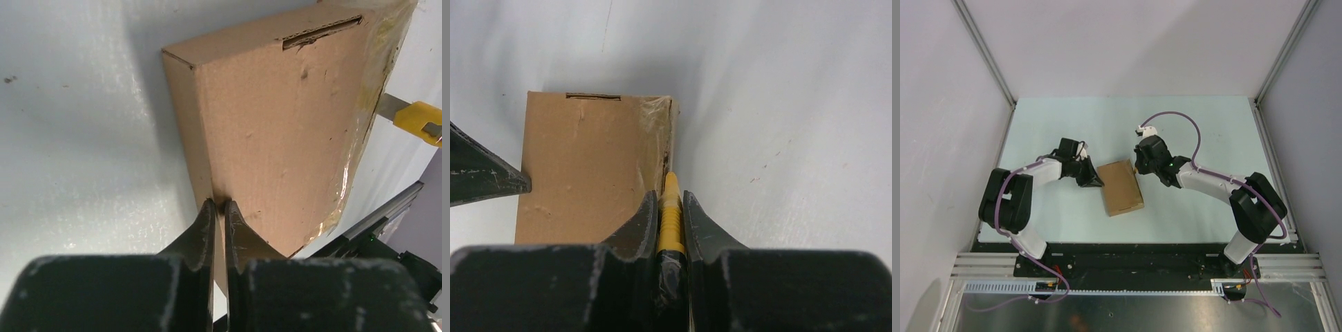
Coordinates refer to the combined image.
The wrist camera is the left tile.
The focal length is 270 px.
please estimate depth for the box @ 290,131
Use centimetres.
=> about 14.1 centimetres
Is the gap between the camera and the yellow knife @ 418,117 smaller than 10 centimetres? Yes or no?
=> no
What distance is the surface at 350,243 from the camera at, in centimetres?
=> about 49.3 centimetres
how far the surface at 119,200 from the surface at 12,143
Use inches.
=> about 2.1 inches
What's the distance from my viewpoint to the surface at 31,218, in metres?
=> about 0.112 metres
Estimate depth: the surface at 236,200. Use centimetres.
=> about 14.4 centimetres
